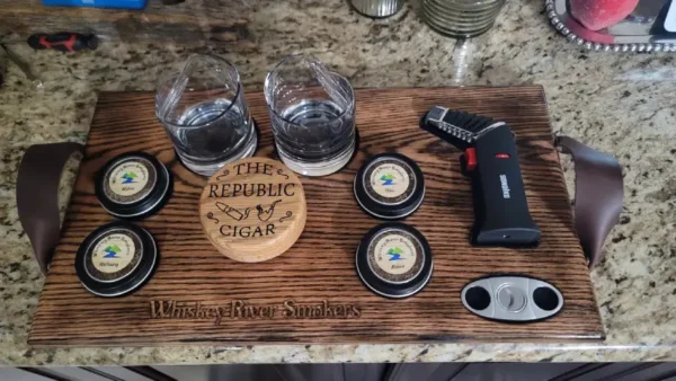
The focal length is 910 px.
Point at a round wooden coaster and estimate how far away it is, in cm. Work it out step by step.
Location: (252, 209)
Edge pixels: (203, 227), (303, 192)
Span in pixels = √((303 − 203)² + (227 − 192)²) = 106 px
Real span ≈ 8.4 cm
Depth = focal length × real span / span in pixels = 910 × 8.4 / 106 = 72.1 cm
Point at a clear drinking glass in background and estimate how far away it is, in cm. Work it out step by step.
Location: (311, 115)
Edge pixels: (293, 55), (327, 174)
Span in pixels = √((327 − 293)² + (174 − 55)²) = 124 px
Real span ≈ 10.6 cm
Depth = focal length × real span / span in pixels = 910 × 10.6 / 124 = 77.8 cm
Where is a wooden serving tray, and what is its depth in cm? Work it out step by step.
Location: (321, 245)
Edge pixels: (51, 267), (569, 218)
Span in pixels = √((569 − 51)² + (267 − 218)²) = 520 px
Real span ≈ 41.2 cm
Depth = focal length × real span / span in pixels = 910 × 41.2 / 520 = 72.1 cm
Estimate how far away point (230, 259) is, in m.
0.726
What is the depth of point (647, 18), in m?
0.862
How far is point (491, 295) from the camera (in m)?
0.706
